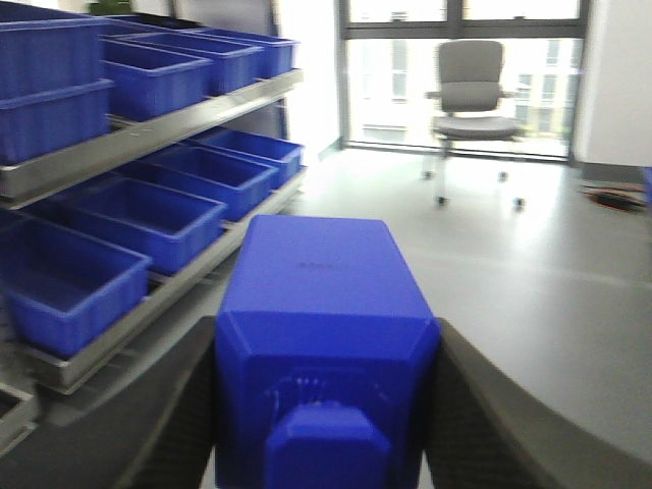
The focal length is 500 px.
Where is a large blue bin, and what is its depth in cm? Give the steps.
Position in the image: (327, 325)
Edge pixels: (216, 352), (434, 352)
Span in the image = 434 − 216 = 218 px
Physical span ≈ 4.5 cm
Depth = focal length × physical span ÷ span in the image = 500 × 4.5 ÷ 218 = 10.3 cm
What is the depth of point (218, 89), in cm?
201.0
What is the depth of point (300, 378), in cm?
9.8
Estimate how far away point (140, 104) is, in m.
1.595
